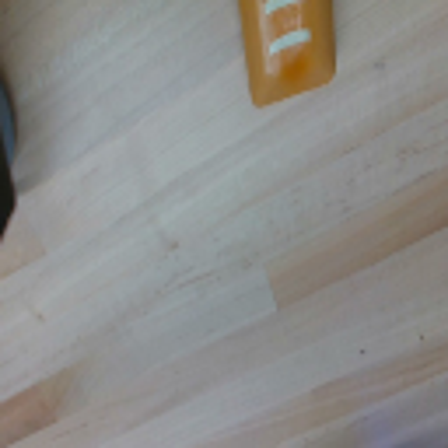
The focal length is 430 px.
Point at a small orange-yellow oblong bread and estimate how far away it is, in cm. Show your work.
Position in the image: (288, 43)
Edges: (248, 53), (335, 44)
Size in pixels = sqrt((335 - 248)^2 + (53 - 44)^2) = 87 px
Physical size ≈ 4.7 cm
Depth = focal length * physical size / size in pixels = 430 * 4.7 / 87 = 23.2 cm
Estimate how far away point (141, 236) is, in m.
0.289
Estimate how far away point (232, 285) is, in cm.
30.5
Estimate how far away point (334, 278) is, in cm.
30.4
